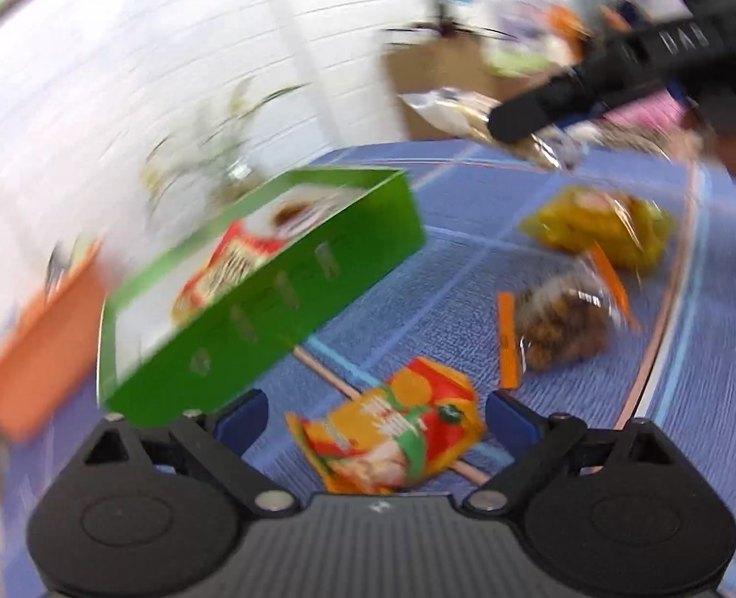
Q1. Which is more close to camera, pixel x=599, y=109 or the red-and-yellow bag at x=225, y=275?
A1. pixel x=599, y=109

Q2. Seen from the camera, which is farther off, pixel x=233, y=348 or pixel x=622, y=291?
A2. pixel x=233, y=348

Q3. Camera-wise, pixel x=227, y=492 or pixel x=146, y=285, which is closer?
A3. pixel x=227, y=492

